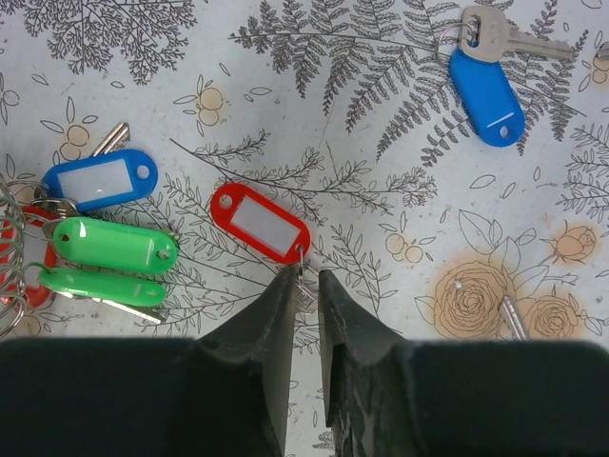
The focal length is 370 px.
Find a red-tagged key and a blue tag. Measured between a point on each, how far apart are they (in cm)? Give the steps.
Red-tagged key: at (242, 211), depth ≈ 16.7 cm
Blue tag: at (489, 99), depth ≈ 16.2 cm
Offset in the image plane ≈ 11.9 cm
Depth offset = 16.7 − 16.2 = 0.5 cm
Distance = √(offset in the image plane² + depth offset²) = √(11.9² + 0.5²) = 11.9 cm
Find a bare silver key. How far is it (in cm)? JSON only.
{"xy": [498, 37], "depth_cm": 16.0}
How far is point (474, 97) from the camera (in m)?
0.16
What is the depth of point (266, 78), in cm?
16.2
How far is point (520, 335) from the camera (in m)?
0.18
